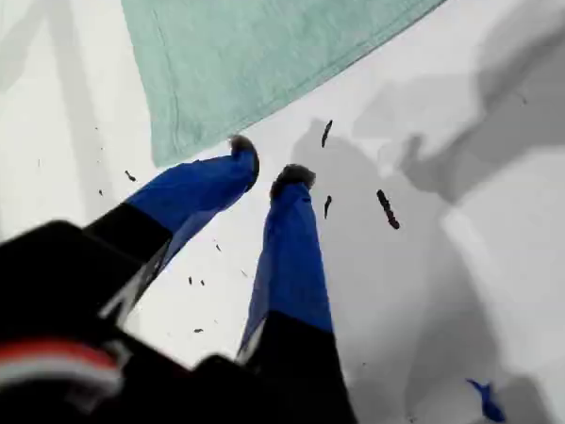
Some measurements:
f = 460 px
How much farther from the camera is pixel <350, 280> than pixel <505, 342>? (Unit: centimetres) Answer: About 2.8 centimetres.
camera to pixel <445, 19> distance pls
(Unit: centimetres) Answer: About 14.5 centimetres.
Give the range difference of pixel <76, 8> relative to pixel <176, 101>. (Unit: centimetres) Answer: About 3.8 centimetres.
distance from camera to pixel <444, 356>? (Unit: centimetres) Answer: About 16.0 centimetres.
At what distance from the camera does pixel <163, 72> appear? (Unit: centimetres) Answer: About 22.0 centimetres.
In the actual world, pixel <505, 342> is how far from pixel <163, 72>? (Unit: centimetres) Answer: About 18.1 centimetres.
